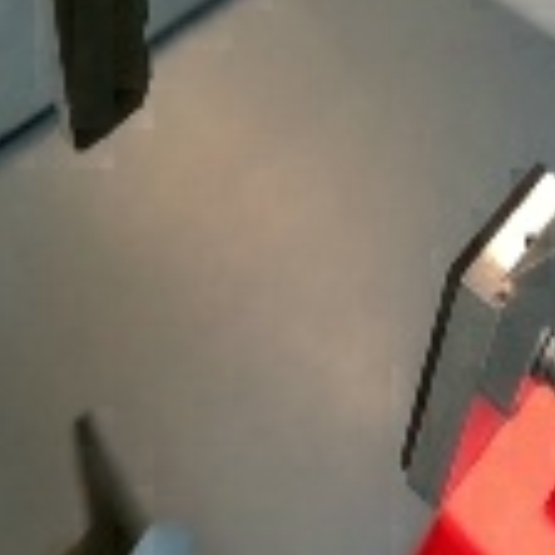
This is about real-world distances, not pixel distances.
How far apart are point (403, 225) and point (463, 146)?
0.062 m

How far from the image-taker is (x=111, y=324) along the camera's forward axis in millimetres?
371

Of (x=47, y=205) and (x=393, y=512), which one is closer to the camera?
(x=393, y=512)

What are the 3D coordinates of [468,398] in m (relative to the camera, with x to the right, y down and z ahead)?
(0.029, 0.014, 0.118)

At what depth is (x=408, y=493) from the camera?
349 millimetres

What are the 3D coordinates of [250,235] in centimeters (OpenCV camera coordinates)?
(-1.5, -1.6, 40.8)

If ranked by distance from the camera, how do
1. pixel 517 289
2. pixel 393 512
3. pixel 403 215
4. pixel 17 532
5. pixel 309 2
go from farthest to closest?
pixel 309 2, pixel 403 215, pixel 393 512, pixel 17 532, pixel 517 289

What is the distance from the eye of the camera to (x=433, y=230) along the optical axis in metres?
0.425

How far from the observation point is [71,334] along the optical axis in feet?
1.199

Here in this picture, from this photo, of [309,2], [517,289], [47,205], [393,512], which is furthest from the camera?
[309,2]

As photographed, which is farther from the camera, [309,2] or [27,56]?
[309,2]

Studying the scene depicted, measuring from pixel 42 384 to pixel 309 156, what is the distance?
17.7 centimetres

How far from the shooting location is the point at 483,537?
28.8 cm

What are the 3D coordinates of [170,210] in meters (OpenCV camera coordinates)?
(-0.056, -0.026, 0.409)

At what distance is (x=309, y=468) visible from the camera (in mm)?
349

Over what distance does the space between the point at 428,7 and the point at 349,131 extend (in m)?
0.105

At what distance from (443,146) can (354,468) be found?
0.170 metres

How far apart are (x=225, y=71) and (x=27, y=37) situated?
0.113m

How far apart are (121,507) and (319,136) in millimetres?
235

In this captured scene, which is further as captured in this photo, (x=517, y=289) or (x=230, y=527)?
(x=230, y=527)

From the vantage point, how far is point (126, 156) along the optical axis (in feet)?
1.388

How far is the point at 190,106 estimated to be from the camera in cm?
44.6

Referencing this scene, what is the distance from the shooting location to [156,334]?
0.372 meters
